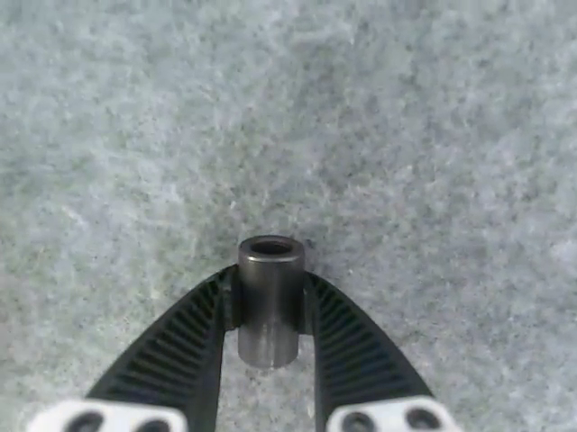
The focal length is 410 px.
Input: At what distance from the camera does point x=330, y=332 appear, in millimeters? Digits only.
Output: 99
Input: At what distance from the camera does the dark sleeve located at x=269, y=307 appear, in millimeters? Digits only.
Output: 110
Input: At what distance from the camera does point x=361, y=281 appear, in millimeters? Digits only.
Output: 125
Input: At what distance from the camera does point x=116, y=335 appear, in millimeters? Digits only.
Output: 134
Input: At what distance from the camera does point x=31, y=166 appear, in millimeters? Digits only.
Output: 124
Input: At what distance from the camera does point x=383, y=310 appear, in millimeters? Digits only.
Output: 126
